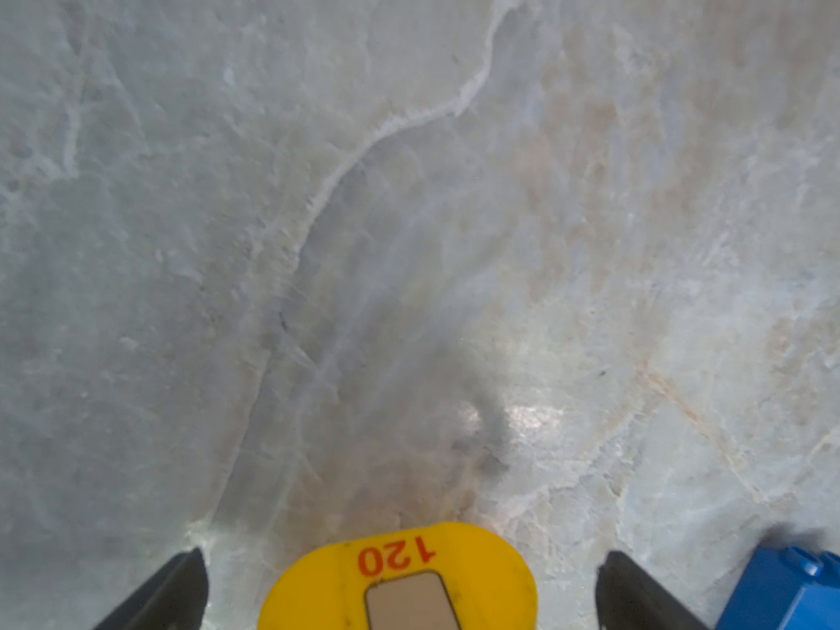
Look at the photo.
[request] If you push the blue brick at 791,620 sideways from its left side, as seen from the camera, does it move away from the gripper or toward the gripper?
[reply] away from the gripper
[request] Raising the minimum range of a depth filter until one of the blue brick at 791,620 or the yellow brick at 398,620 is dropped, which goes first?
[reply] the yellow brick
[request] Is the sign of range_to(the yellow brick at 398,620) minus range_to(the blue brick at 791,620) positive or negative?
[reply] negative
[request] Were the blue brick at 791,620 dragged directly toward the gripper, would it drift left or right in this view?
[reply] left
